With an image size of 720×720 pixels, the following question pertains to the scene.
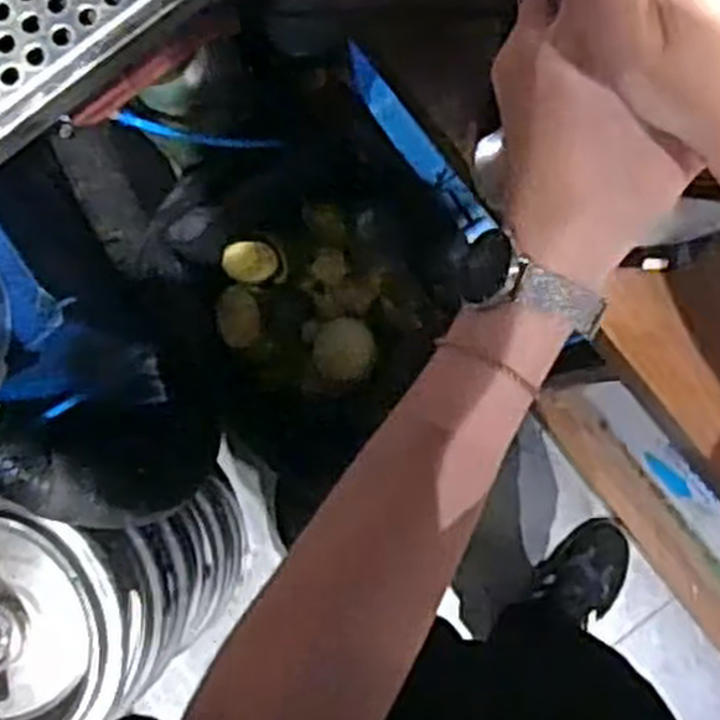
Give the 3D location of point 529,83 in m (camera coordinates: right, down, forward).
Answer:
(0.060, -0.099, 0.331)

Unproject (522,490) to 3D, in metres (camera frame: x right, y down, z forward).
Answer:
(0.225, 0.176, 1.351)

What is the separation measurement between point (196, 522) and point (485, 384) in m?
0.831

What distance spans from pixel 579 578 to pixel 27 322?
32.28 inches

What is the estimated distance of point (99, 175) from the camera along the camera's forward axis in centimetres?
98.6

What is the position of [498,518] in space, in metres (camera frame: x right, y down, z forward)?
(0.192, 0.215, 1.352)

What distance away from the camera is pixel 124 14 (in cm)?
38.8

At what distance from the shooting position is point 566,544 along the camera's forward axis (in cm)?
134.3

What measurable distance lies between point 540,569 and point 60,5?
1103 millimetres

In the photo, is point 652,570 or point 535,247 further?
point 652,570

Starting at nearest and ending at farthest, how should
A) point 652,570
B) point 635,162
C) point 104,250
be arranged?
point 635,162
point 104,250
point 652,570

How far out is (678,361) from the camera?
585 millimetres

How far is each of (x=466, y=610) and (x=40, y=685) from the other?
633mm

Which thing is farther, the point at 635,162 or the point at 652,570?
the point at 652,570

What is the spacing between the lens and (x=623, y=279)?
59.0cm

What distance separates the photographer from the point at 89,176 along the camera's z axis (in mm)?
978

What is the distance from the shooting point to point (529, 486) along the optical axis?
4.433 feet

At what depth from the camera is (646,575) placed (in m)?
1.344

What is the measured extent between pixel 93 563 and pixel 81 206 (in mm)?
367

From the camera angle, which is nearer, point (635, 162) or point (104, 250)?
point (635, 162)

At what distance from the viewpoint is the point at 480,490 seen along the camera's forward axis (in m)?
0.364

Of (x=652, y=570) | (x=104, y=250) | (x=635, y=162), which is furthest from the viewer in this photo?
(x=652, y=570)

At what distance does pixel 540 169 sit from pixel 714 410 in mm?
302
